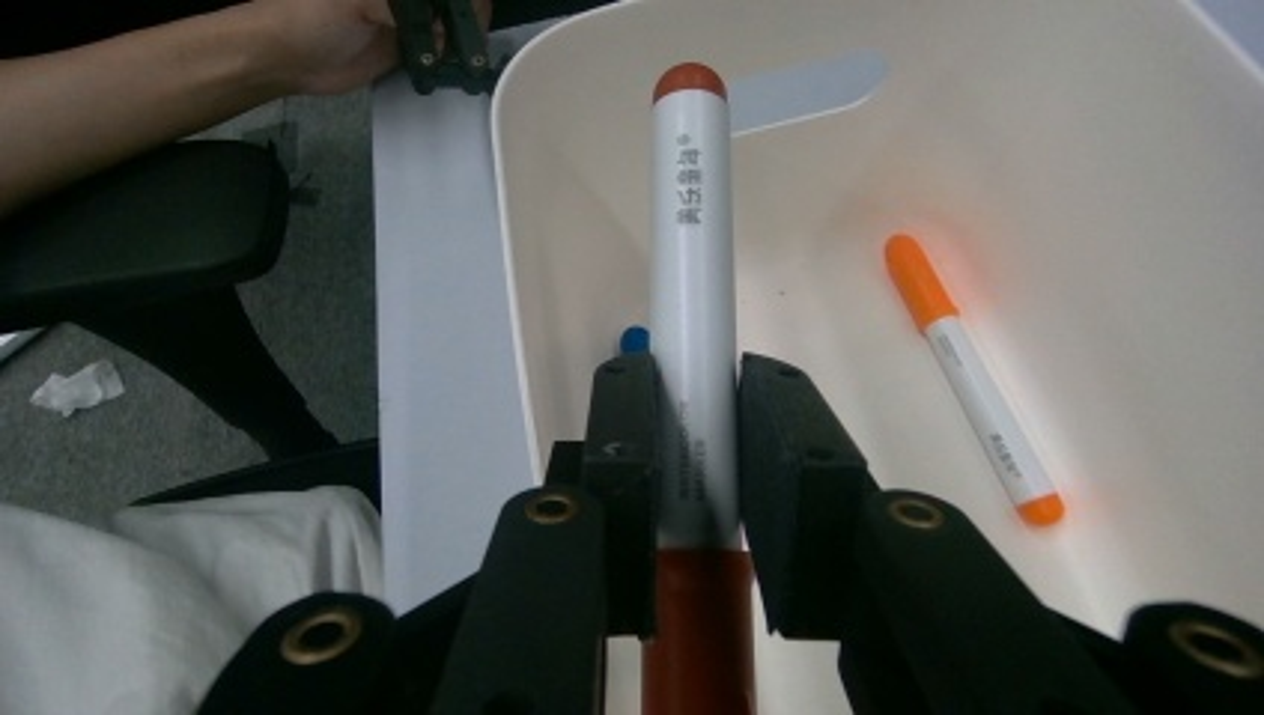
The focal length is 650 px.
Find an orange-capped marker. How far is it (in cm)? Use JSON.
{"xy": [967, 376], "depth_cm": 26.1}
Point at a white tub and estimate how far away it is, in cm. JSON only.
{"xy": [1107, 224], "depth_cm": 20.5}
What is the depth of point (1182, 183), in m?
0.176
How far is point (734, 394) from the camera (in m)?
0.109
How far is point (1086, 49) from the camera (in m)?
0.191
